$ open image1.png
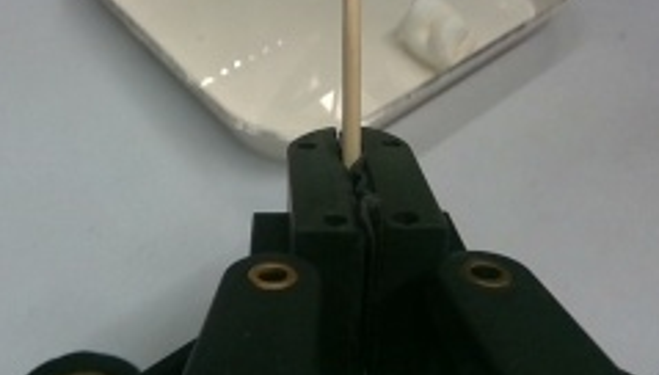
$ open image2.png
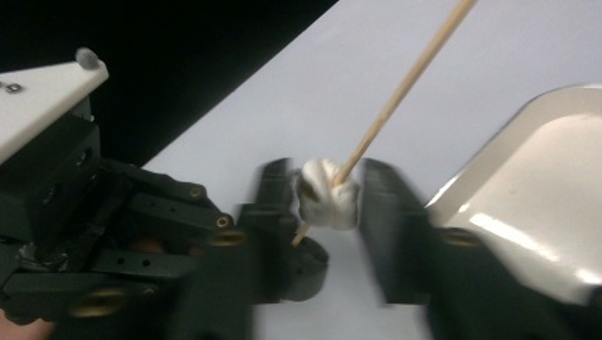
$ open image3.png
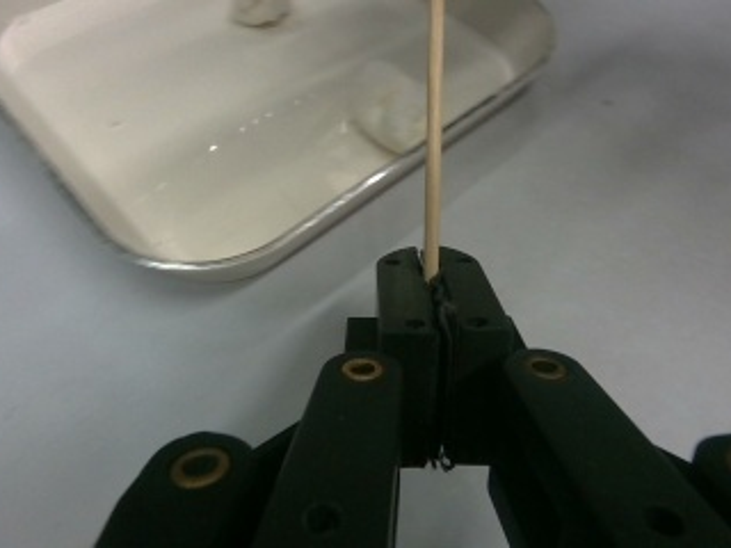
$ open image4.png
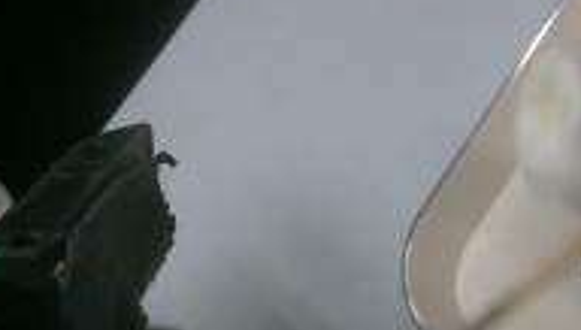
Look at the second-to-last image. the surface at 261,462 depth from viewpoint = 6.1 centimeters.
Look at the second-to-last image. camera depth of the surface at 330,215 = 12.3 centimeters.
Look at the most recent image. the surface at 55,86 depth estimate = 77.9 centimeters.
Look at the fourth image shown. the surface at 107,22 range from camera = 74.9 centimeters.
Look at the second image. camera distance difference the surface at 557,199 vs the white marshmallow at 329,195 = 8.6 centimeters.
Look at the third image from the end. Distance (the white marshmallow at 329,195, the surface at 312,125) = 22.4 centimeters.
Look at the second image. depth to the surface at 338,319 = 19.3 centimeters.
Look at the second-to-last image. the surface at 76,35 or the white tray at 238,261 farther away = The surface at 76,35.
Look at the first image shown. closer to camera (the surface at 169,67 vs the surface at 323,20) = The surface at 169,67.
